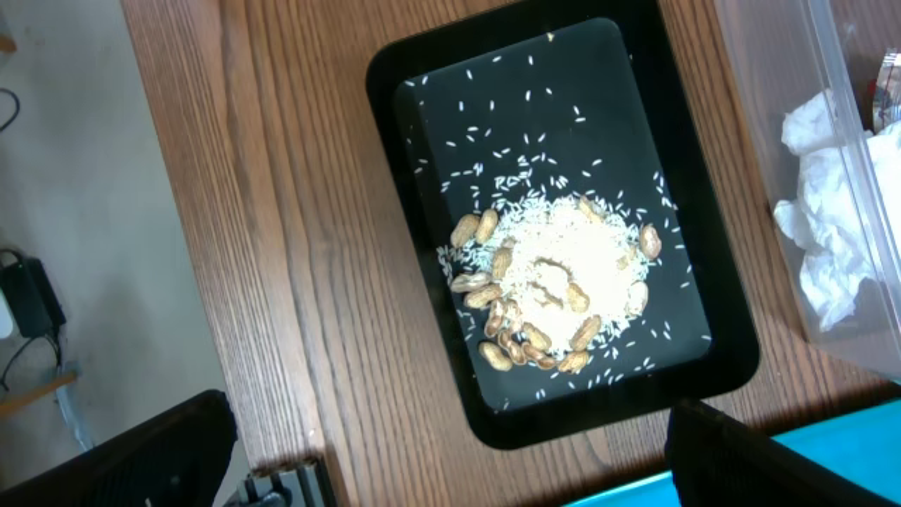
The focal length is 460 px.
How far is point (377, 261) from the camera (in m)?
0.333
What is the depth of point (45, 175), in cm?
117.9
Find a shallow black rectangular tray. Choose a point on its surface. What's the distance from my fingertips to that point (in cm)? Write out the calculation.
Where the fingertips would meet: at (447, 417), depth ≈ 9.5 cm
Shallow black rectangular tray: at (718, 368), depth ≈ 31.1 cm
Ahead = object depth − fingertip depth = 31.1 − 9.5 = 21.6 cm
Right of the fingertips ≈ 18.4 cm
Down from the fingertips ≈ 4.4 cm
Straight-line distance = √(ahead² + right² + down²) = √(21.6² + 18.4² + 4.4²) = 28.7 cm
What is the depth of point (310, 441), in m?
0.341
